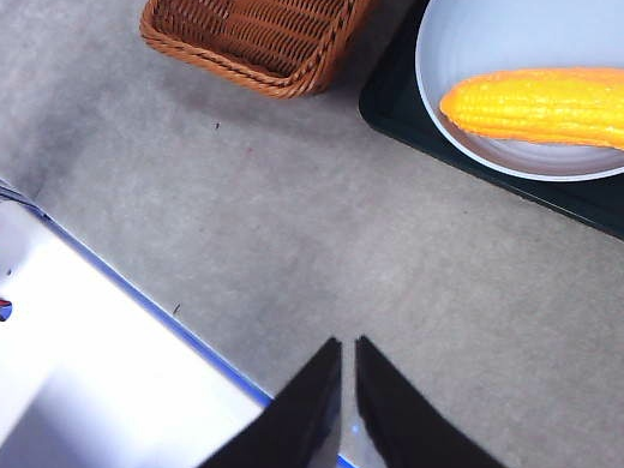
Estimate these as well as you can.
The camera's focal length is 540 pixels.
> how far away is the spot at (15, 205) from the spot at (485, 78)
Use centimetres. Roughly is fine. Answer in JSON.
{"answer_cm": 47}
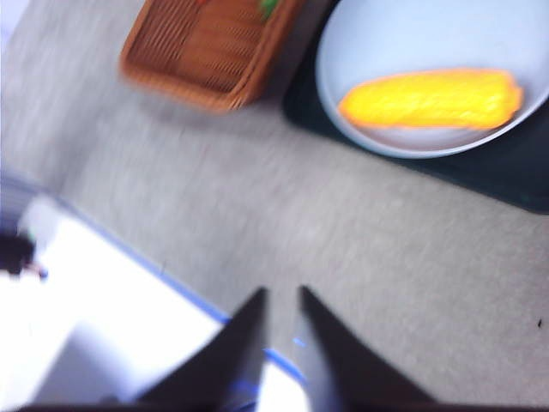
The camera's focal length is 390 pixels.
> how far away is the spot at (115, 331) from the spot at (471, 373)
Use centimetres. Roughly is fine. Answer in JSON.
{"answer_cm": 36}
